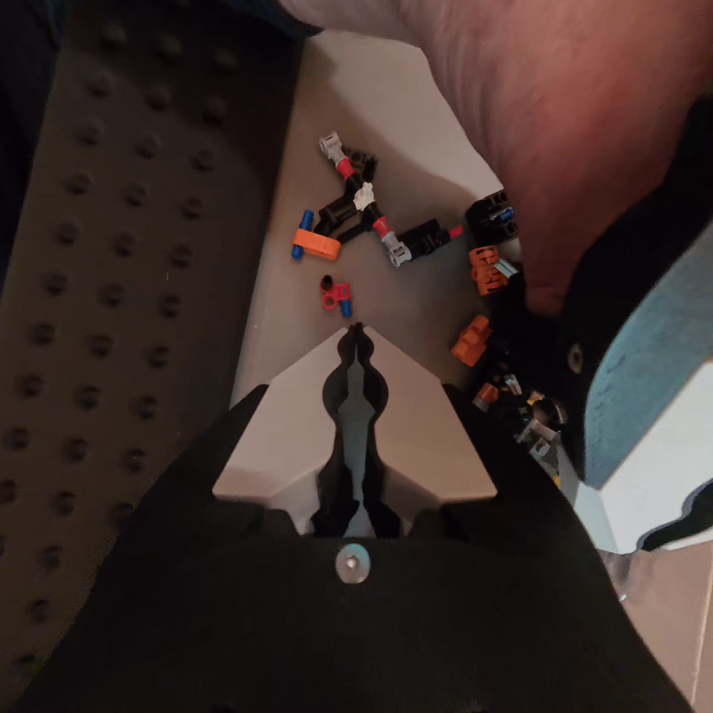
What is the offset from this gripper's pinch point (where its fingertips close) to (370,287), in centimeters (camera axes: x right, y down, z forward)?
(0.7, -2.1, 0.4)

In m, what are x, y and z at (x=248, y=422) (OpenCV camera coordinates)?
(-0.029, 0.018, 0.081)

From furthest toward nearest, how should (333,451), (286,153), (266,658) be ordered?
(286,153), (333,451), (266,658)

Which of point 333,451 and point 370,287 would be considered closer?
point 333,451

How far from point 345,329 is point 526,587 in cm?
9.7

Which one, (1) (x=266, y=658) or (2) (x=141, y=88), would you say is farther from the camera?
(2) (x=141, y=88)

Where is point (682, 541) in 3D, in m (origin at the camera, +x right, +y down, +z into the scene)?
(0.094, 0.053, 0.086)

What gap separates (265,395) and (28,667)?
0.496 feet

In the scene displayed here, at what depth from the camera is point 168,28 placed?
0.129m

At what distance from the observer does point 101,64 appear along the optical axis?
126 millimetres

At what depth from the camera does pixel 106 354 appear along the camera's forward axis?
0.406 feet

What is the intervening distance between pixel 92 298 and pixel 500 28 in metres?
0.157

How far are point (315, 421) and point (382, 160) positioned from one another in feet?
0.478

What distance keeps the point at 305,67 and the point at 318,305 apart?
0.405 feet

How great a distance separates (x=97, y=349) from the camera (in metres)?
0.124

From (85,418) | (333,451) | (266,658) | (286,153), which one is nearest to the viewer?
(266,658)

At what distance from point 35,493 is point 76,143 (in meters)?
0.145

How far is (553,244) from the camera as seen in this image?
6.4 centimetres

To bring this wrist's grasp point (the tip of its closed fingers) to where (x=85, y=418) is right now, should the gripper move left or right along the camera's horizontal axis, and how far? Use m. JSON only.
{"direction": "left", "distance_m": 0.111}

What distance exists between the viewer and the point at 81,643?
0.044 metres

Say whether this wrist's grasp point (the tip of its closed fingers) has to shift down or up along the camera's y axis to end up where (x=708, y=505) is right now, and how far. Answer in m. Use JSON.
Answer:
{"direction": "down", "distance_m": 0.054}

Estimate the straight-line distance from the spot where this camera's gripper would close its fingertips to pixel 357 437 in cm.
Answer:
5.7

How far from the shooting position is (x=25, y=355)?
122 millimetres

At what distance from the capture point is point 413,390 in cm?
9.3

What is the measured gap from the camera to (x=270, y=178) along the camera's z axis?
144 millimetres

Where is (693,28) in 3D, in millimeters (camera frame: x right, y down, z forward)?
(48, -47, 43)
